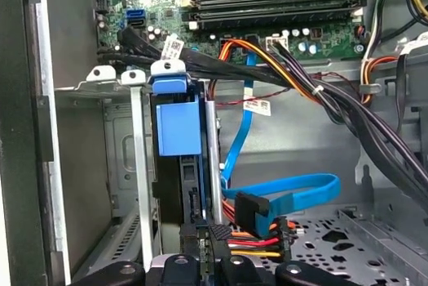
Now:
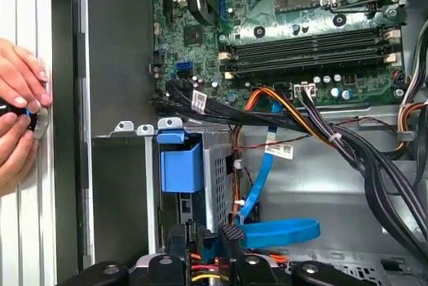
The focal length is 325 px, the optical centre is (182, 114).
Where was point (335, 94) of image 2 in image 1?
[302, 48]
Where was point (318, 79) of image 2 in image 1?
[286, 33]
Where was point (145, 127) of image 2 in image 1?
[132, 73]
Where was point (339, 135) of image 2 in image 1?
[321, 87]
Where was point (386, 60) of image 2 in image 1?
[353, 13]
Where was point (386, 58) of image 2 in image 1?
[354, 11]
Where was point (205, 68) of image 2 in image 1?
[160, 17]
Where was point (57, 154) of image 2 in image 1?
[2, 115]
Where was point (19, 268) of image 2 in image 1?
out of view
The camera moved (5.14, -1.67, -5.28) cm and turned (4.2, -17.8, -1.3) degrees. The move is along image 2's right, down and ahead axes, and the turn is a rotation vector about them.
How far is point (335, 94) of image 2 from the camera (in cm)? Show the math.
In image 1: (302, 48)
Lens distortion: small
With the camera's turn undone = (302, 48) rotated by (-4.2, 17.8, 1.3) degrees = (435, 67)
Disparity in x = 435 - 335 = 100 px
Pixels from centre = 435 - 182 = 253 px
Depth = (focal length * move right - pixels from centre * move ahead) / disparity = (325 * 5.14 - 253 * (-5.28)) / 100 = (1670.5 - (-1335.84)) / 100 = 3006.34 / 100 = 30.1 cm
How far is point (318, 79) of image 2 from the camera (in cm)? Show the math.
In image 1: (286, 33)
Lens distortion: small
With the camera's turn undone = (286, 33) rotated by (-4.2, 17.8, 1.3) degrees = (413, 51)
Disparity in x = 413 - 318 = 95 px
Pixels from centre = 413 - 182 = 231 px
Depth = (focal length * move right - pixels from centre * move ahead) / disparity = (325 * 5.14 - 231 * (-5.28)) / 95 = (1670.5 - (-1219.68)) / 95 = 2890.18 / 95 = 30.4 cm
